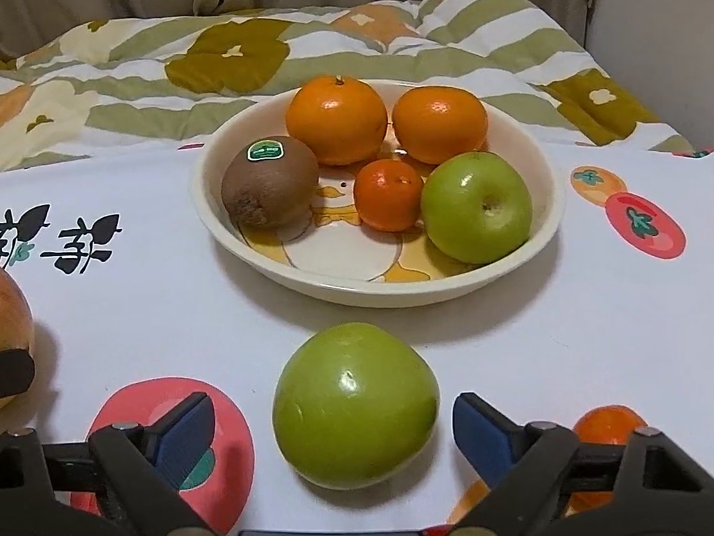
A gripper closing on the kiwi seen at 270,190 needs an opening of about 4.7 cm.
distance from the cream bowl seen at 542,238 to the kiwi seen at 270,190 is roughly 12.8 cm
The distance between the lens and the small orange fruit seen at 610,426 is 14.1 cm.
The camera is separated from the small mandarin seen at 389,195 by 22.7 cm.
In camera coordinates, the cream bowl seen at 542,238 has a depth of 19.8 cm.
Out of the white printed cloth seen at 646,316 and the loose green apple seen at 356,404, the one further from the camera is the white printed cloth.
